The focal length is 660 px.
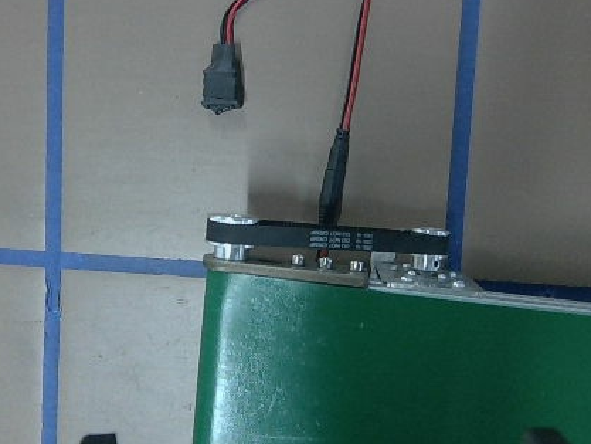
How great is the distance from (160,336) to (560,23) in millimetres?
292

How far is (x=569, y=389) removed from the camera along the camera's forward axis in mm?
315

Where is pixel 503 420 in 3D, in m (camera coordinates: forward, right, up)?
(0.318, 0.098, -0.094)

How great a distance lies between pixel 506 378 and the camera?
1.039ft

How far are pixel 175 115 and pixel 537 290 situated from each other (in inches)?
9.14

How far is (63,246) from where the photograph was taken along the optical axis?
39.7 cm

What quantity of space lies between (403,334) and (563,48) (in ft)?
0.608

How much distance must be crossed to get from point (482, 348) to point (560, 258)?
97 millimetres

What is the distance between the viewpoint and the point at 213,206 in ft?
1.276

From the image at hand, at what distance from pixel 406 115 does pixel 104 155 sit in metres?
0.180

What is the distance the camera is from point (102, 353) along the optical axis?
1.318 ft

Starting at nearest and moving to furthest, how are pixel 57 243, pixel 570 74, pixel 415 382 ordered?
pixel 415 382, pixel 570 74, pixel 57 243

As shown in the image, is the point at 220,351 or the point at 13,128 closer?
the point at 220,351

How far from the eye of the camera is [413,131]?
37.8 cm

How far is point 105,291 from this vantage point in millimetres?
398

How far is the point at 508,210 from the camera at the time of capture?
38.0 cm

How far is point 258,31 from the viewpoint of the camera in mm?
378

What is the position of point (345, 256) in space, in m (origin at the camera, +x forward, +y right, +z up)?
(0.362, 0.027, -0.019)

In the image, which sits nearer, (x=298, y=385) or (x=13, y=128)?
(x=298, y=385)

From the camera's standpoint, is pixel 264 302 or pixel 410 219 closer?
pixel 264 302

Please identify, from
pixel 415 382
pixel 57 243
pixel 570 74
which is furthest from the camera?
pixel 57 243

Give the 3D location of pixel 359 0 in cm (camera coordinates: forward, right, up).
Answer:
(37.3, 3.6, 12.6)

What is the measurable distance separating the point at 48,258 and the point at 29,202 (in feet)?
0.121
